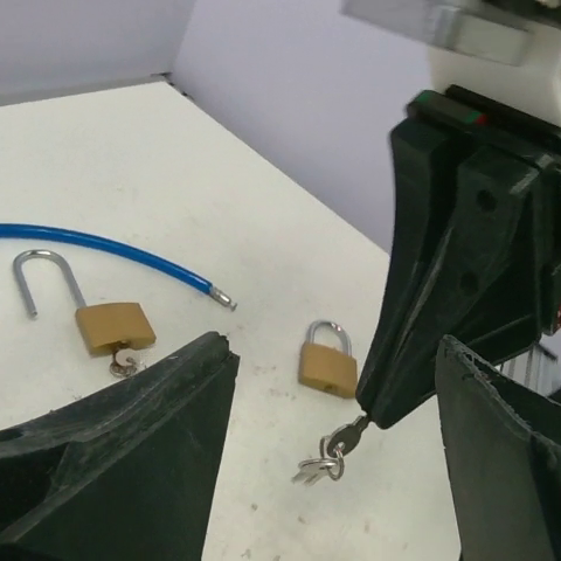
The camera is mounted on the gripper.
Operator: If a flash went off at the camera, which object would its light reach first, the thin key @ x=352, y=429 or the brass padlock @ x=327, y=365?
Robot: the thin key
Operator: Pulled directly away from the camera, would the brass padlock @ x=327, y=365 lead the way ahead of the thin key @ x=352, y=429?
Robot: yes
